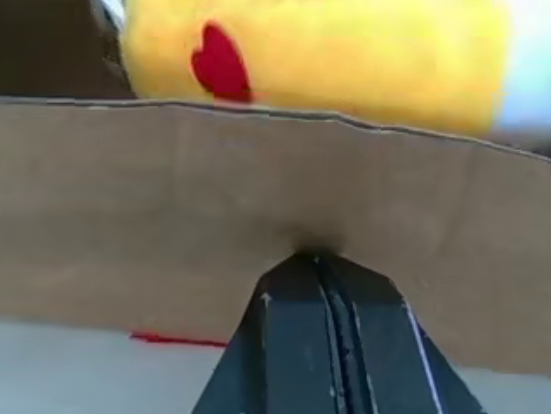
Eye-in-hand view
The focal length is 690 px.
Q1. Find the depth of the point at x=77, y=141.
A1. 8.1 centimeters.

Q2. Which has the larger distance to the camera, the point at x=338, y=134 or the point at x=508, y=9?
A2. The point at x=508, y=9.

Q3. Is the separation between the point at x=296, y=183 and the camera under 5.1 centimeters?
A3. No.

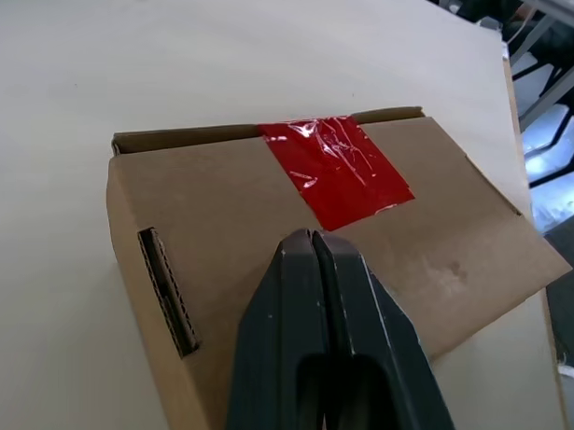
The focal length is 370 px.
Q4. Find the depth of the point at x=389, y=131.
A4. 15.4 centimeters.

Q5. Which has the larger distance to the camera, the point at x=350, y=144 or the point at x=155, y=160?
A5. The point at x=350, y=144.

Q6. Is the separation between the point at x=429, y=175 and the camera under 7 centimeters?
A6. No.

